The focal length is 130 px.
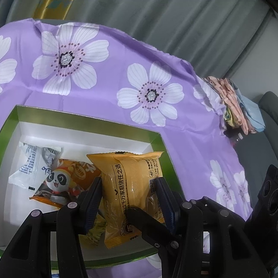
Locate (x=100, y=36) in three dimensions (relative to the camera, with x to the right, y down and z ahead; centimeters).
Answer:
(-10.2, -29.5, 28.0)

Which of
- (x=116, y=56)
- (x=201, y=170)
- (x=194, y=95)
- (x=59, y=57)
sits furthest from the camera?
(x=194, y=95)

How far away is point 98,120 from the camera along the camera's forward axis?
20.0 cm

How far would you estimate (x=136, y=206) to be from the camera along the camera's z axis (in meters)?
0.10

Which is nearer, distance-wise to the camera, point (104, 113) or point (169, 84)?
point (104, 113)

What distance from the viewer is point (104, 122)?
207 mm

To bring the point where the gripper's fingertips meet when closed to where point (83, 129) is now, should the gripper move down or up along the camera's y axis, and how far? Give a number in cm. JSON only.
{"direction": "up", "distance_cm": 5.8}

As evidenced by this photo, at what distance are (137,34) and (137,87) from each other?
20.64 inches

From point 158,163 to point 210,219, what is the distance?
0.245 ft

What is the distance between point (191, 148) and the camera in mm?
415

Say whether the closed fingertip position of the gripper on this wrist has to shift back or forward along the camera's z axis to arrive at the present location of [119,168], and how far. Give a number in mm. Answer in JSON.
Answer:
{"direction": "back", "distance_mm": 27}

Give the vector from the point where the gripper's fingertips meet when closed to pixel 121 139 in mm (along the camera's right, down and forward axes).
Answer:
(-25, -41, 119)

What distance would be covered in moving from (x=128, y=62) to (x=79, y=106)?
0.20 meters

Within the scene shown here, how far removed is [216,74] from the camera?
1016 millimetres

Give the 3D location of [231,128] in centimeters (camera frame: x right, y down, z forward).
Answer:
(57.5, -7.2, 66.8)

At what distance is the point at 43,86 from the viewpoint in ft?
0.94

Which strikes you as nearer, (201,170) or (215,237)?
(215,237)

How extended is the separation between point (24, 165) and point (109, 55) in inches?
13.57

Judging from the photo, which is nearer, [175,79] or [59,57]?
[59,57]

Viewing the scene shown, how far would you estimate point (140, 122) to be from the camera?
1.236ft

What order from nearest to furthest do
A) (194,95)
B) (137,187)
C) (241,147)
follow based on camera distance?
(137,187)
(194,95)
(241,147)

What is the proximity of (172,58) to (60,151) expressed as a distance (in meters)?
0.40

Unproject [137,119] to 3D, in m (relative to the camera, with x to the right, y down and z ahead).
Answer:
(-0.003, -0.058, 0.381)

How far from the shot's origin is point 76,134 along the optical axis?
0.681 ft

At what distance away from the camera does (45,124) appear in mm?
172

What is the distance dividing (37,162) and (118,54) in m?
0.35

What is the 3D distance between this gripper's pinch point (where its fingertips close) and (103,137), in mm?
124
